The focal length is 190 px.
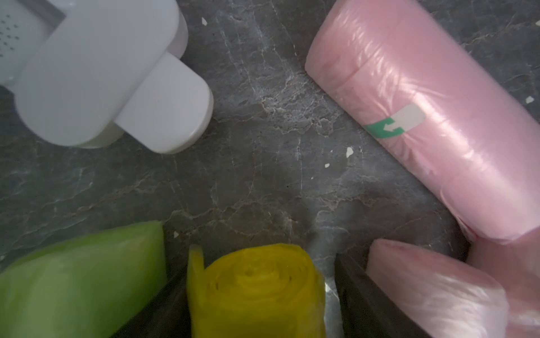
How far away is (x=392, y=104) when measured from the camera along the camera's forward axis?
81 mm

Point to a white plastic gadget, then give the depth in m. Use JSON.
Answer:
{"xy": [97, 76], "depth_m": 0.078}

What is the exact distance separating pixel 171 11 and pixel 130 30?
0.018 m

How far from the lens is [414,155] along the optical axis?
0.301 feet

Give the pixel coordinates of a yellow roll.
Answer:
[254,292]

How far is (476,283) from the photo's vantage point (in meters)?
0.073

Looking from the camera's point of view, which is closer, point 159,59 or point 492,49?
point 159,59

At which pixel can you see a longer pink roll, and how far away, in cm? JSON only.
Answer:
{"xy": [424, 116], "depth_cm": 8.1}

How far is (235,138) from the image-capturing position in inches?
4.32

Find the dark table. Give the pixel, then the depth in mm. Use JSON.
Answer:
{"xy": [262, 146], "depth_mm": 111}

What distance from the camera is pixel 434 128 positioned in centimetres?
8.2

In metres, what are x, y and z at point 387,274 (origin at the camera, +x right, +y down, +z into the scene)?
(0.054, 0.048, 0.086)

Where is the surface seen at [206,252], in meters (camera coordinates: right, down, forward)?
(-0.036, 0.047, 0.106)

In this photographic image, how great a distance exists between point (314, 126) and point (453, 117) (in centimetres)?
6.2

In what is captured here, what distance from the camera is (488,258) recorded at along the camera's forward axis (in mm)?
98

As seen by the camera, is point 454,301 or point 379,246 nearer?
point 454,301

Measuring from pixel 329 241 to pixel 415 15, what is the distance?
109mm

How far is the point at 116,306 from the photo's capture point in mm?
66

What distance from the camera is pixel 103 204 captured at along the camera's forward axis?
0.102 m

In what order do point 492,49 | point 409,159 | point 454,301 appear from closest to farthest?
point 454,301 < point 409,159 < point 492,49

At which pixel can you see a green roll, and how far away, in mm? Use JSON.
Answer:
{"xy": [81, 281], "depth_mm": 61}

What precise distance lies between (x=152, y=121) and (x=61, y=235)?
82 millimetres
